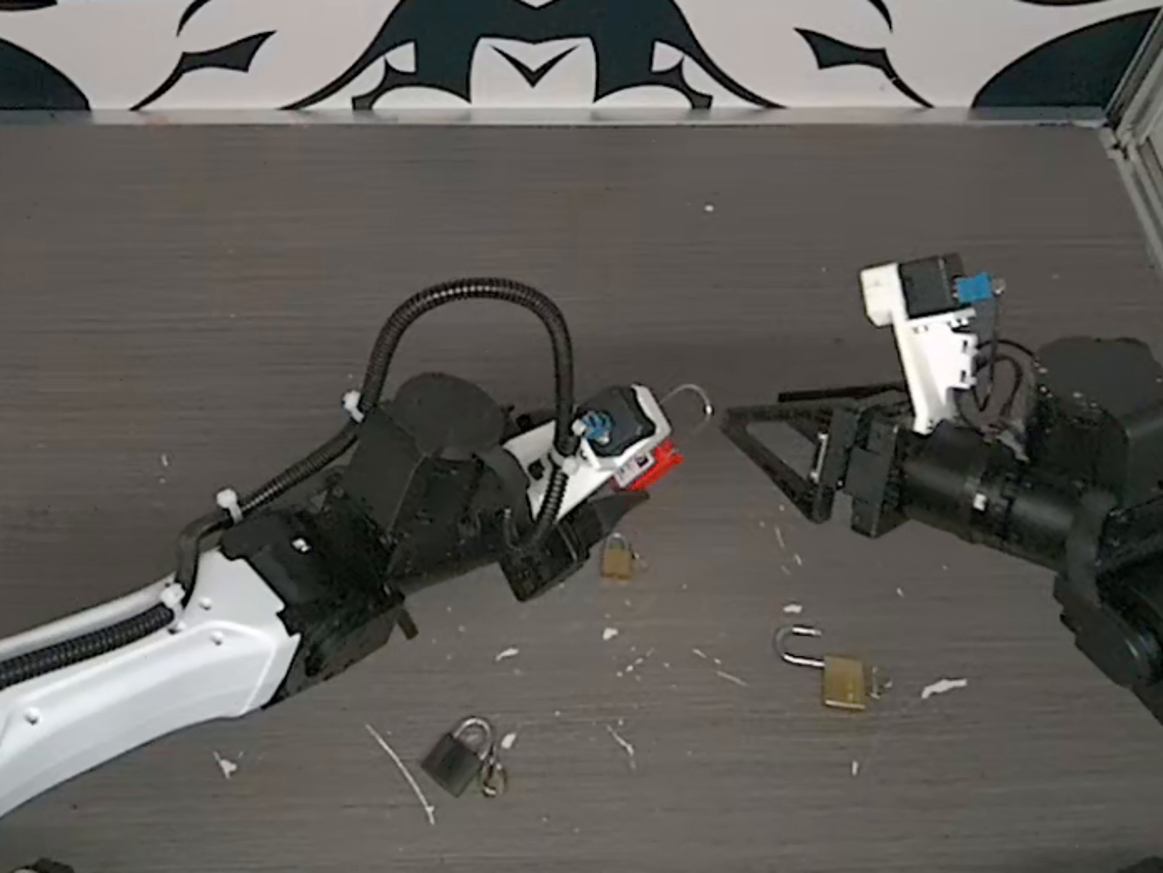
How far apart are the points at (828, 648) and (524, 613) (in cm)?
21.9
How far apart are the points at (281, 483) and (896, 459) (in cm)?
31.9
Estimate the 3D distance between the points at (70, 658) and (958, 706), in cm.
64.9
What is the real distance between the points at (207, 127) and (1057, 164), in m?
0.85
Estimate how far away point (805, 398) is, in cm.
75.9
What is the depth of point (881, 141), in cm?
126.9
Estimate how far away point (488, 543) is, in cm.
69.1
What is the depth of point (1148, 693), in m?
0.57
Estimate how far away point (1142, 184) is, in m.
1.27
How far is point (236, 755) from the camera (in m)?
0.86
